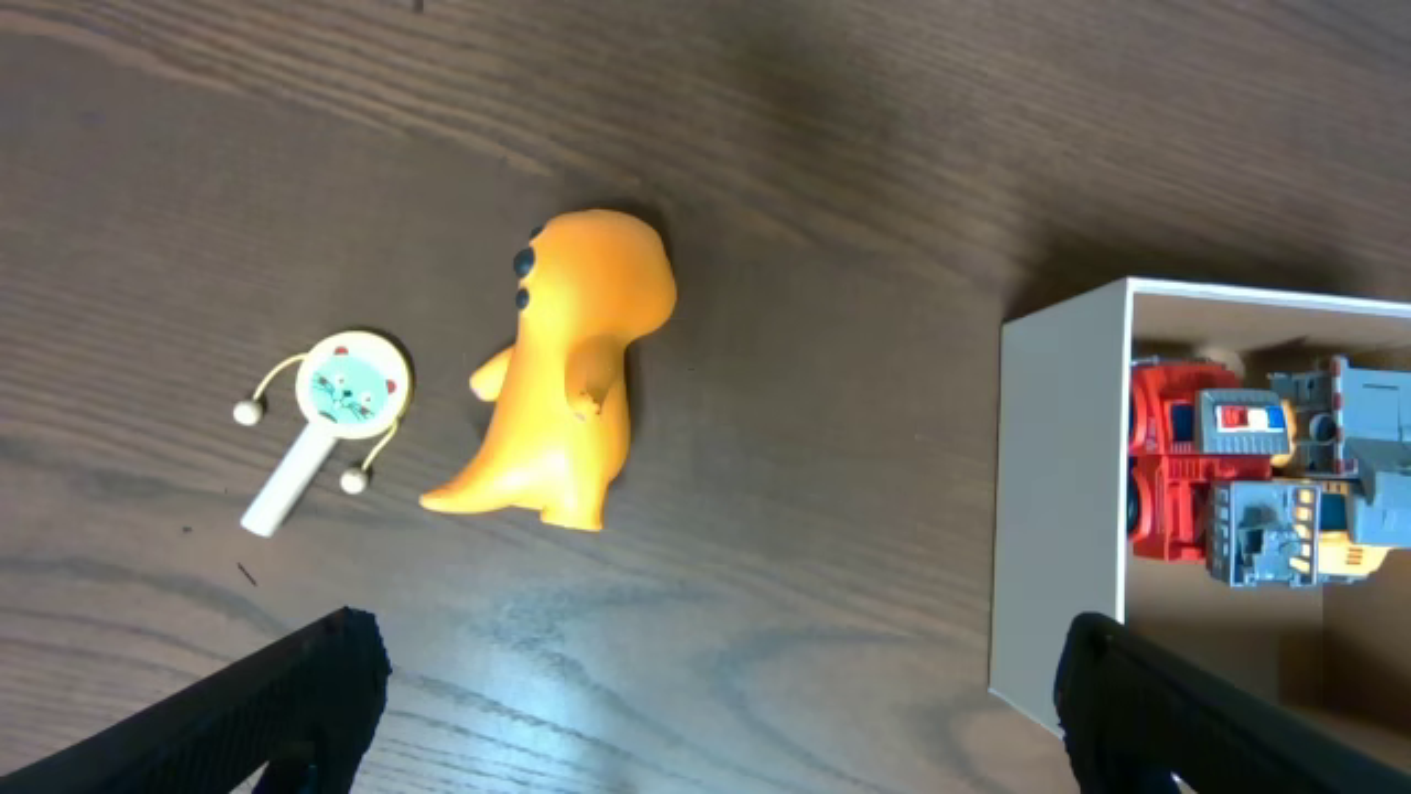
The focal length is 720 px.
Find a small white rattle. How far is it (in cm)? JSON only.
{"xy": [356, 371], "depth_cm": 33.3}
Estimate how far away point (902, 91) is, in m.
0.377
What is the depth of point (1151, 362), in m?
0.337
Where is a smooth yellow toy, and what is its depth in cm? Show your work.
Position in the image: (596, 298)
Opposite edges: (513, 506), (617, 213)
Apparent span = √((617 - 513)² + (506 - 213)²) = 311 px
Real span ≈ 13.0 cm
Depth = focal length × real span / apparent span = 720 × 13.0 / 311 = 30.1 cm
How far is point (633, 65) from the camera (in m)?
0.365
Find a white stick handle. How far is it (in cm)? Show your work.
Position in the image: (311, 448)
Opposite edges: (254, 531), (322, 431)
Apparent span = √((322 - 254)² + (531 - 431)²) = 121 px
Real span ≈ 5.4 cm
Depth = focal length × real span / apparent span = 720 × 5.4 / 121 = 32.1 cm
